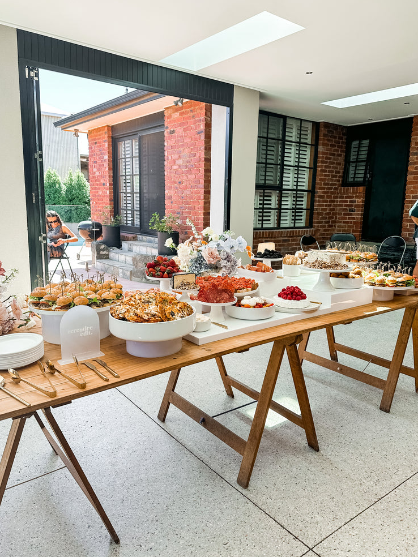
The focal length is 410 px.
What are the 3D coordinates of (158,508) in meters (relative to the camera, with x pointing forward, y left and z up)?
(1.71, 0.21, -0.97)

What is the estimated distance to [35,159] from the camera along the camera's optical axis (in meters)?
3.87

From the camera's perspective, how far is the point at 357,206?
7.72m

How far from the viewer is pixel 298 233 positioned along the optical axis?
7551 mm

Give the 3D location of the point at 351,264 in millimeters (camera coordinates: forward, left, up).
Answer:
(2813, -982, 99)

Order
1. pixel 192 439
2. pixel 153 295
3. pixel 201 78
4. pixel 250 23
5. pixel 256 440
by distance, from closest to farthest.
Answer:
pixel 153 295 → pixel 256 440 → pixel 192 439 → pixel 250 23 → pixel 201 78

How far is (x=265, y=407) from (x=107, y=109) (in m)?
6.86

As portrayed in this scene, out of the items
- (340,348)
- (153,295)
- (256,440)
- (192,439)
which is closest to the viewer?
(153,295)

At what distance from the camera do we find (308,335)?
3.03 metres

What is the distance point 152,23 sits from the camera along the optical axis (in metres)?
3.45

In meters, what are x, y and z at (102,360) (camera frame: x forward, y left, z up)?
(1.42, 0.37, -0.29)

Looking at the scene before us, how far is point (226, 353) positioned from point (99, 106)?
7.06 m

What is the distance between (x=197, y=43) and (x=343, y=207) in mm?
4668

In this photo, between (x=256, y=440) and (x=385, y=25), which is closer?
(x=256, y=440)

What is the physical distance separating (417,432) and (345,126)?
6.75 metres

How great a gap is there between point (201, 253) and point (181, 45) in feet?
8.75

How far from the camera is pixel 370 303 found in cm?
250

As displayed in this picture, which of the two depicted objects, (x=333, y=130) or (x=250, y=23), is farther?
(x=333, y=130)

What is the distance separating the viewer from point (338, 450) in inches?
84.7

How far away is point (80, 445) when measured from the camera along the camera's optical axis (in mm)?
2131

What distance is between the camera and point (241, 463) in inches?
78.9

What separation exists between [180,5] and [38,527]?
3476 mm

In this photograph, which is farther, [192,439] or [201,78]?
[201,78]
